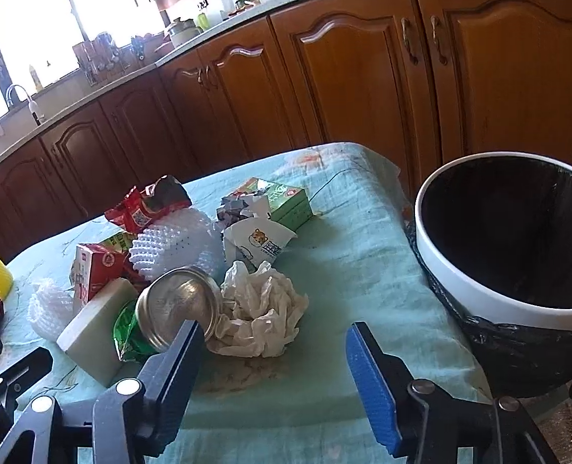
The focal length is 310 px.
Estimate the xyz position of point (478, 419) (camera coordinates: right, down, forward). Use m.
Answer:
(0.054, 0.050, 0.061)

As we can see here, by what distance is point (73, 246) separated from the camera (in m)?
0.452

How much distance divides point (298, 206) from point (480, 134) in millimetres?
571

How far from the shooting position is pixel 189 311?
16.1cm

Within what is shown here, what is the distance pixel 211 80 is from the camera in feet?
3.793

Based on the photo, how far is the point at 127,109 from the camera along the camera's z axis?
1364mm

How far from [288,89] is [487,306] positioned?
36.83 inches

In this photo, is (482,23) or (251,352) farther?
(482,23)

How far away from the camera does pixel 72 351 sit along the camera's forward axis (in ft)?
0.569

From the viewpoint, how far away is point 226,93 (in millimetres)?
1159

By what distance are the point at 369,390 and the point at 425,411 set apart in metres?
0.025

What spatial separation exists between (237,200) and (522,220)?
0.975 ft

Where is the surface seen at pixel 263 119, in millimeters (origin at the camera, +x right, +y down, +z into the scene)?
(-80, -423, 1114)

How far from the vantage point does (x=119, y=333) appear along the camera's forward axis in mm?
183

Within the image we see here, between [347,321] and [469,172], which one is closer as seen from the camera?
[347,321]

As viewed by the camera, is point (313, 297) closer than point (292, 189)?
Yes

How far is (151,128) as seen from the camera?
4.844ft

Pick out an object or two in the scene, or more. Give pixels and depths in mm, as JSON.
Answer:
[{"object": "black liner", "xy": [524, 253], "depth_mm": 275}, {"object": "crumpled tissue", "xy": [260, 313], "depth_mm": 173}]
